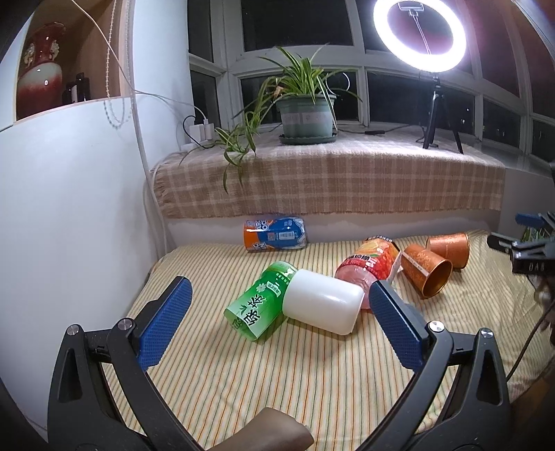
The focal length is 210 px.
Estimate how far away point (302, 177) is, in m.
0.41
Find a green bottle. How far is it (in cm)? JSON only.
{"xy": [258, 305], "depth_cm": 25.6}
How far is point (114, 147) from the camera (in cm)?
33.0
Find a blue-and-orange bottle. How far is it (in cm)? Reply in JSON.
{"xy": [276, 234], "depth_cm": 42.0}
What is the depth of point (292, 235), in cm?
41.5
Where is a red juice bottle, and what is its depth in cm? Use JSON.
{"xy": [373, 265], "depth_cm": 25.9}
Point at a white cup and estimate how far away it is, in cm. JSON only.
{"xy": [321, 305], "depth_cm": 24.2}
